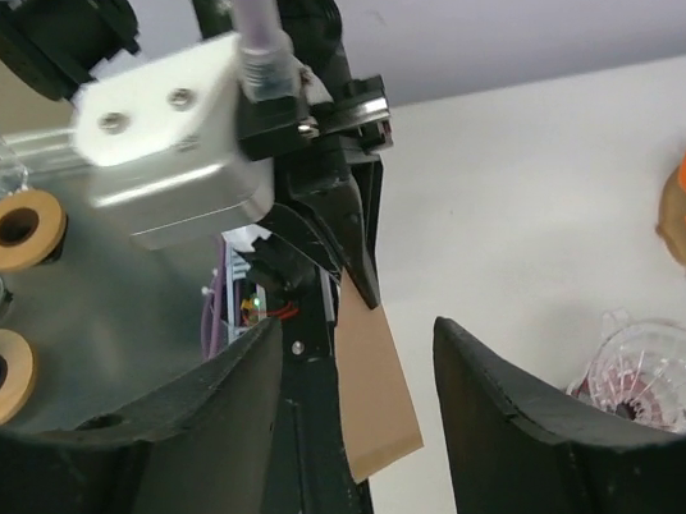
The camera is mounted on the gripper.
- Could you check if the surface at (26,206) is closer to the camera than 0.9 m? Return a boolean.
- True
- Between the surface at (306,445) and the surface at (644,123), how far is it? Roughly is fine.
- About 0.62 m apart.
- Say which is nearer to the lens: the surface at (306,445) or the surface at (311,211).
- the surface at (311,211)
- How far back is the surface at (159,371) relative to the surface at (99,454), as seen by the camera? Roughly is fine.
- Around 0.55 m deeper.
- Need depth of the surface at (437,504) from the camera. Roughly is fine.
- Around 0.50 m.
